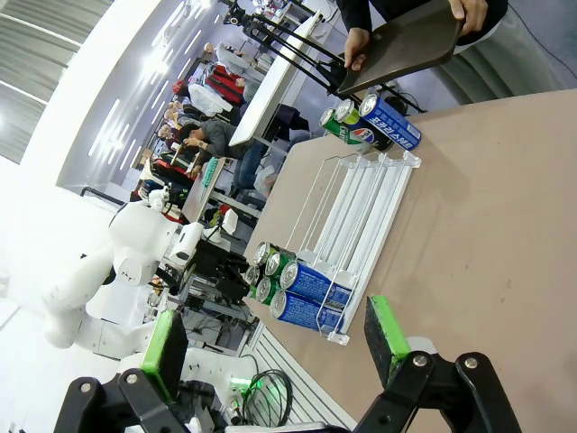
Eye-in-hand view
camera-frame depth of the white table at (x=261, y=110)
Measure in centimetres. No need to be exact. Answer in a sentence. In this image, the depth of the white table at (x=261, y=110) is roughly 205 cm.
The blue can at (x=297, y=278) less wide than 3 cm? nope
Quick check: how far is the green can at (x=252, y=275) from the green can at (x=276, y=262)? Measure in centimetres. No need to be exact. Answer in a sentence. As the crow flies, the green can at (x=252, y=275) to the green can at (x=276, y=262) is 8 cm.
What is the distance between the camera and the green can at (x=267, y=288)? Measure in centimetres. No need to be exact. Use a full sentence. The distance from the camera to the green can at (x=267, y=288) comes out to 61 cm.
